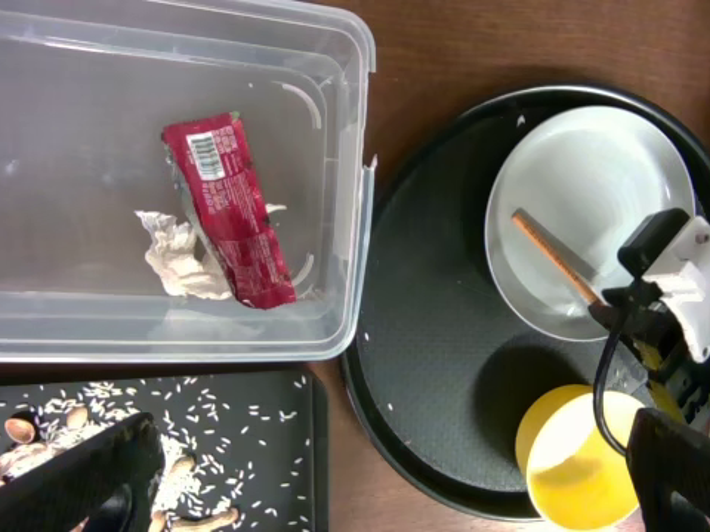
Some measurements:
**Guess how far the spot at (312, 384) is from the lens. Report lengths in inches. Roughly is fine.**
15 in.

**What's the depth to the spot at (379, 404)? Report lengths in inches. Roughly is fine.**
15 in.

**Could you estimate how far the spot at (543, 277) is from the camera? Report lengths in inches. Roughly is fine.**
15 in.

**Need depth of the spot at (367, 36) from the camera. Report lengths in inches. Roughly is fine.**
10 in.

**Depth estimate for the spot at (382, 148), please. Report lengths in inches. Roughly is fine.**
14 in.

